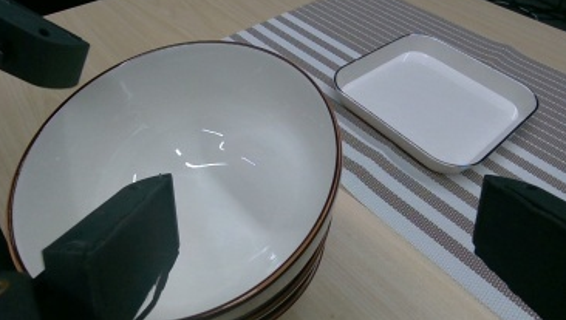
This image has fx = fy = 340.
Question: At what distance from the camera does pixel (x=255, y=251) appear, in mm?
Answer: Around 153 millimetres.

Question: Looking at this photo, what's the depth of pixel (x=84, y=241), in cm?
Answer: Around 5.9 centimetres.

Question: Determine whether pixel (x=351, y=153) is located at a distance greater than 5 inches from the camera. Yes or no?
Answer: Yes.

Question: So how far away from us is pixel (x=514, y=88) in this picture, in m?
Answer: Around 0.315 metres.

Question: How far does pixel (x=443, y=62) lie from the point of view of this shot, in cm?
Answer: Around 35.7 centimetres.

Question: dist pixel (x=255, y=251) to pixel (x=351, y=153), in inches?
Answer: Around 5.9 inches.

